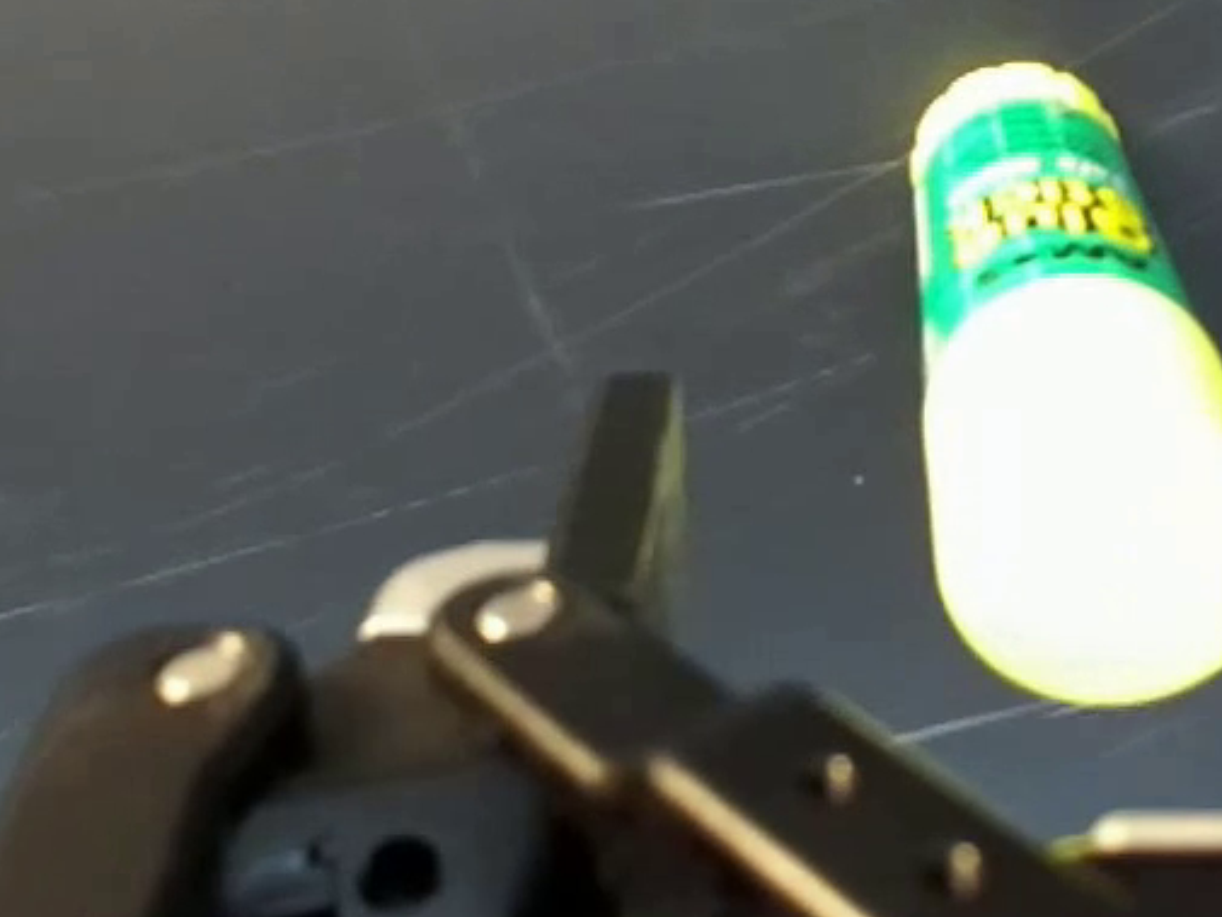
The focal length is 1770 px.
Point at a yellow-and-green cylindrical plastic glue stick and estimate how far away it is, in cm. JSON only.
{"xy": [1111, 528], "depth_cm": 15.0}
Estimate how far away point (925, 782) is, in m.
0.09
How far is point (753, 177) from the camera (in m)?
0.26
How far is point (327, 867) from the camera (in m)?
0.11
